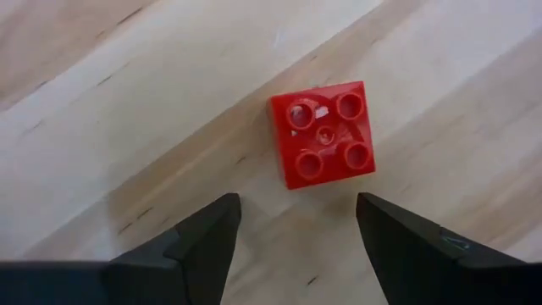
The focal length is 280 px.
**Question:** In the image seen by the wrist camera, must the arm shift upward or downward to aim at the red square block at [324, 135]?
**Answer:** up

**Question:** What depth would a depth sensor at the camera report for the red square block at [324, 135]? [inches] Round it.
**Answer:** 4 in

